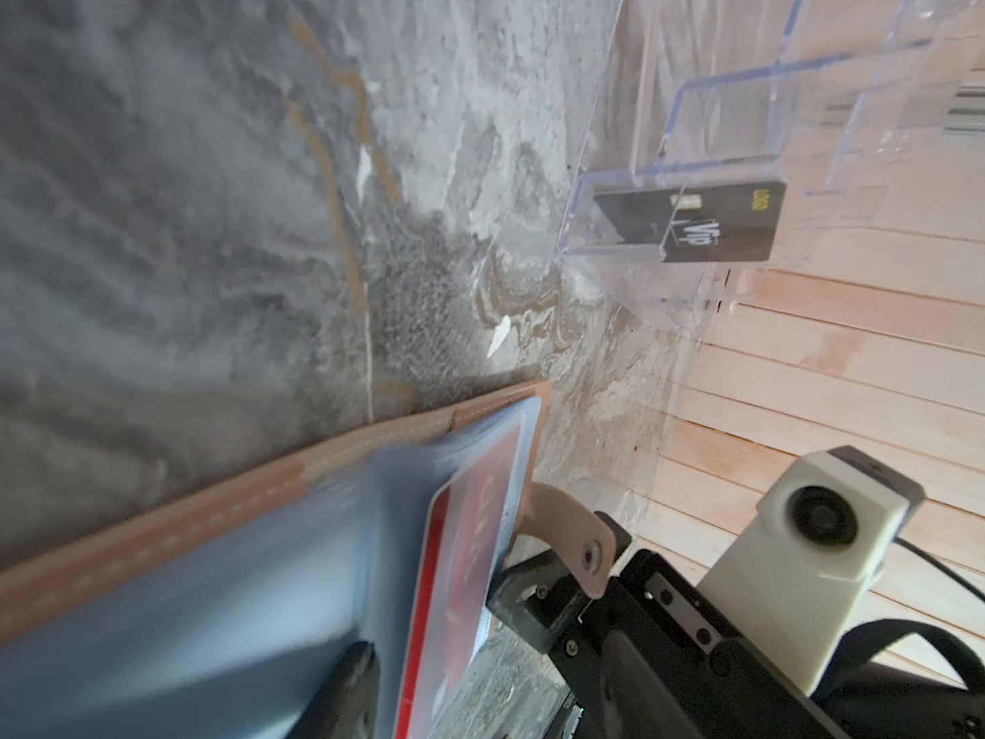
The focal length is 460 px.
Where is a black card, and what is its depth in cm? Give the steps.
Position in the image: (724, 220)
Edges: (618, 232), (777, 219)
Span in pixels = √((777 − 618)² + (232 − 219)²) = 160 px
Physical span ≈ 5.0 cm
Depth = focal length × physical span / span in pixels = 460 × 5.0 / 160 = 14.4 cm
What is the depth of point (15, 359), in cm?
4.4
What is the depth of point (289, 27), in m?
0.057
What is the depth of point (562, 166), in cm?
12.9
